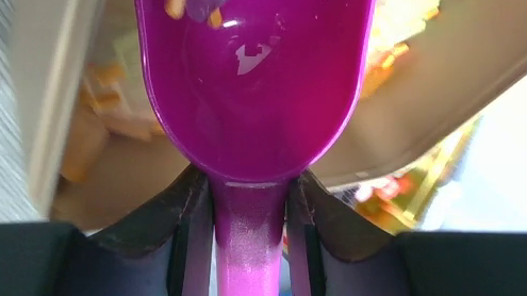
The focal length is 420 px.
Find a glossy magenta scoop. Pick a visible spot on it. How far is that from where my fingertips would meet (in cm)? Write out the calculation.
Where the fingertips would meet: at (251, 164), depth ≈ 14.9 cm
Glossy magenta scoop: at (253, 95), depth ≈ 12.9 cm
Forward = object depth − fingertip depth = 12.9 − 14.9 = -2.0 cm
Right of the fingertips ≈ 0.1 cm
Down from the fingertips ≈ -2.4 cm
Total distance = √(forward² + right² + down²) = √((-2.0)² + 0.1² + (-2.4)²) = 3.1 cm
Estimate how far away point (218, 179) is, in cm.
11.2
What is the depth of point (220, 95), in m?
0.13
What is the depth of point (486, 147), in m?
0.60
